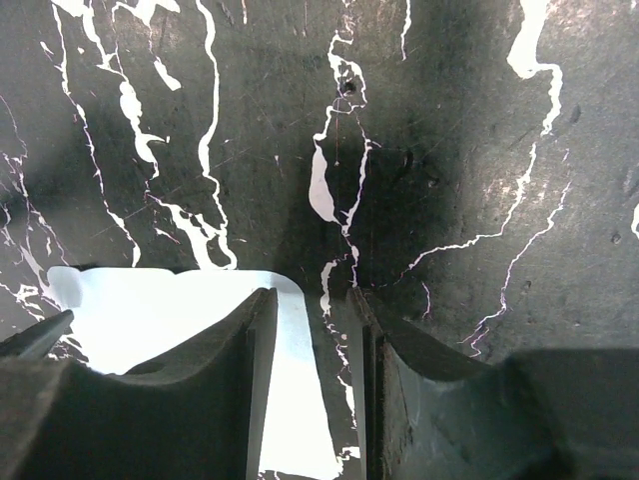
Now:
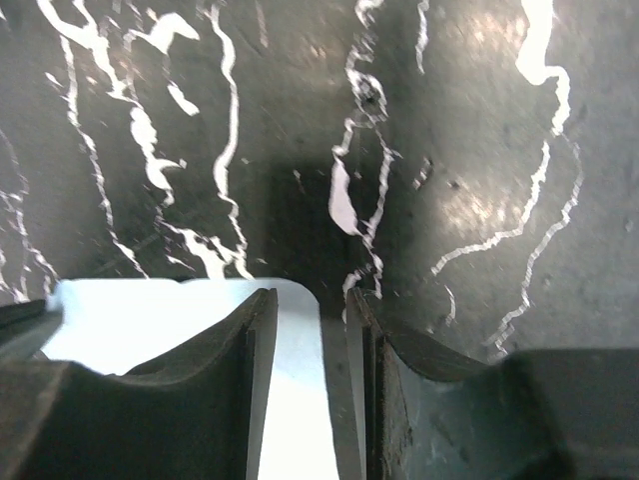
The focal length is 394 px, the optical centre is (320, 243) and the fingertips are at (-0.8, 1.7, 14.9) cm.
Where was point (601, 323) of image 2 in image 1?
[580, 334]
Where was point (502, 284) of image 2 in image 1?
[480, 286]
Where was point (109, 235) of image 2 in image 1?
[102, 204]
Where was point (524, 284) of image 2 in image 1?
[503, 288]
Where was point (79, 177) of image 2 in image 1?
[73, 146]
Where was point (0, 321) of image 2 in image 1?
out of view
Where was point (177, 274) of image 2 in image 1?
[164, 246]
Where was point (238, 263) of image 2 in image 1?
[220, 240]
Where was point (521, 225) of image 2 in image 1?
[502, 227]
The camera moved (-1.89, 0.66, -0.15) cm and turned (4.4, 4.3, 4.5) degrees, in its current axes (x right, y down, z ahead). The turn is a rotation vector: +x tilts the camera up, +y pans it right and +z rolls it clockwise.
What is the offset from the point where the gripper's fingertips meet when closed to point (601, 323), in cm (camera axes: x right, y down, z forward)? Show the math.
Same point in image 1: (580, 334)
Lens distortion: small
With the camera's turn undone = (580, 334) rotated by (-4.4, -4.3, -4.5) degrees = (551, 342)
Parallax in x = 551 - 601 = -50 px
Pixels from centre = 551 - 320 = 231 px
Depth = (focal length · move right - pixels from centre · move ahead) / parallax = (394 · (-1.89) - 231 · (-0.15)) / (-50) = (-744.66 - (-34.65)) / (-50) = -710.01 / (-50) = 14.2 cm
Right of the camera ≈ 10.3 cm
Down from the camera ≈ 2.9 cm
Offset = (right, down, depth) - fingertips = (10.3, 2.9, 14.2) - (-0.8, 1.7, 14.9) = (11.1, 1.2, -0.7) cm
Between the fingers? no
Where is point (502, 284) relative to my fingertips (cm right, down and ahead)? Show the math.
Same point in image 1: (480, 286)
Lens distortion: small
With the camera's turn undone = (480, 286) rotated by (-4.4, -4.3, -4.5) degrees = (452, 304)
Parallax in x = 452 - 502 = -50 px
Pixels from centre = 452 - 320 = 132 px
Depth = (focal length · move right - pixels from centre · move ahead) / parallax = (394 · (-1.89) - 132 · (-0.15)) / (-50) = (-744.66 - (-19.8)) / (-50) = -724.86 / (-50) = 14.5 cm
Right of the camera = (x - centre x) · depth / focal length = (502 - 320) · 14.5 / 394 = 6.7 cm
Down from the camera = (y - centre y) · depth / focal length = (284 - 243) · 14.5 / 394 = 1.5 cm
Offset = (right, down, depth) - fingertips = (6.7, 1.5, 14.5) - (-0.8, 1.7, 14.9) = (7.5, -0.2, -0.4) cm
Between the fingers? no
